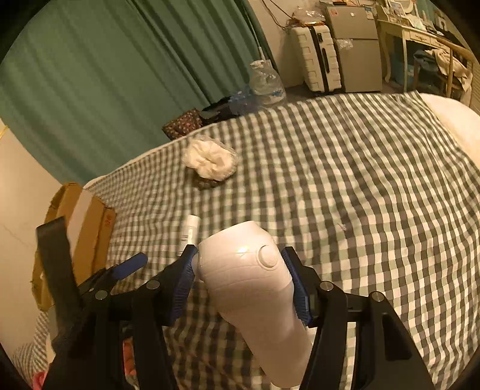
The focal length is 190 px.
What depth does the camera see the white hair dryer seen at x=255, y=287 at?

3.1 inches

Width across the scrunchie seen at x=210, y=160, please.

2.4 inches

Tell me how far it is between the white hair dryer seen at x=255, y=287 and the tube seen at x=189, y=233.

6.7 inches

